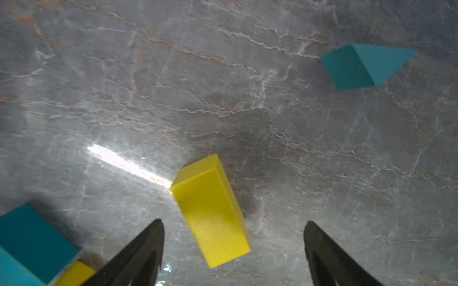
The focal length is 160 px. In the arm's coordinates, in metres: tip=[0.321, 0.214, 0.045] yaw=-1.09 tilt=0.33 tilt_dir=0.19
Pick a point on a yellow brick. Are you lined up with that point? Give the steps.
Yellow brick: at (201, 189)
Where the gripper would land: (231, 225)
Offset right in the picture ≈ -0.018 m
Offset up in the picture ≈ 0.023 m
Picture right, in the arm's axes = (cos(yaw), sin(yaw)) = (cos(-1.09), sin(-1.09)) = (0.462, -0.887)
Picture up, in the arm's axes = (-sin(yaw), cos(yaw)) = (0.887, 0.462)
Move = offset right × picture right + offset up × picture up = -0.018 × (0.462, -0.887) + 0.023 × (0.887, 0.462) = (0.012, 0.027) m
Goal = tip + move = (0.321, 0.214) + (0.012, 0.027) = (0.333, 0.241) m
Length of the move = √(0.012² + 0.027²) = 0.030 m
Lined up (within 0.02 m)? 0.030 ≥ 0.02, so no
